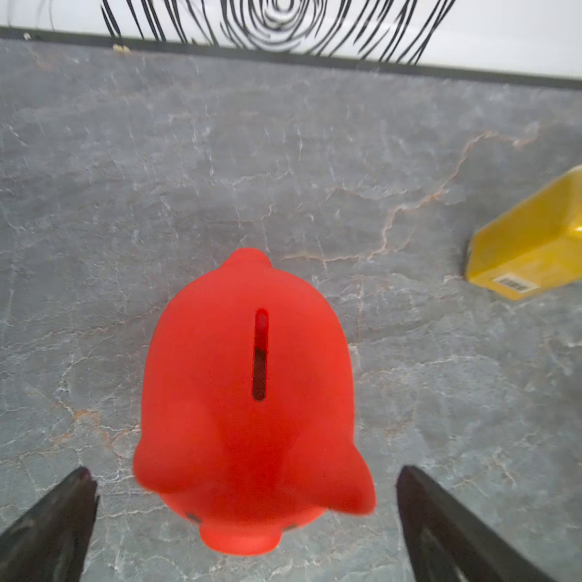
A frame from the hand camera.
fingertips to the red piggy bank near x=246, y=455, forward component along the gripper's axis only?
14 mm
